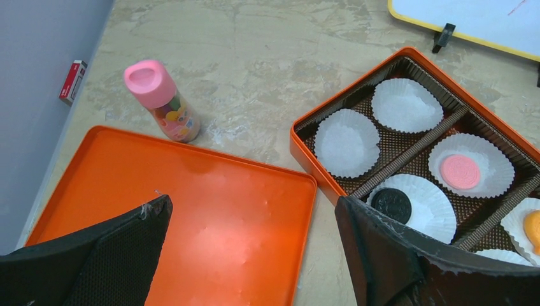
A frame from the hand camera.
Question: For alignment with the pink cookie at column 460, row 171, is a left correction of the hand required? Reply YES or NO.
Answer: NO

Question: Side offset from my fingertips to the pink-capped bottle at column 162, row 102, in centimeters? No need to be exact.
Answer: 11 cm left, roughly.

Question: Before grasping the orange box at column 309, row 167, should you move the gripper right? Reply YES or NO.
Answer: YES

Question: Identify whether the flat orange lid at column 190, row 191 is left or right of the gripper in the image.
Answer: The answer is left.

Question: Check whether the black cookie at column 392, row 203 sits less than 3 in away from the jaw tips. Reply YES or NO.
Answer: NO

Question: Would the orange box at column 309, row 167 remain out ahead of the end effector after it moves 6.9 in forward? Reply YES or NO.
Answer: NO

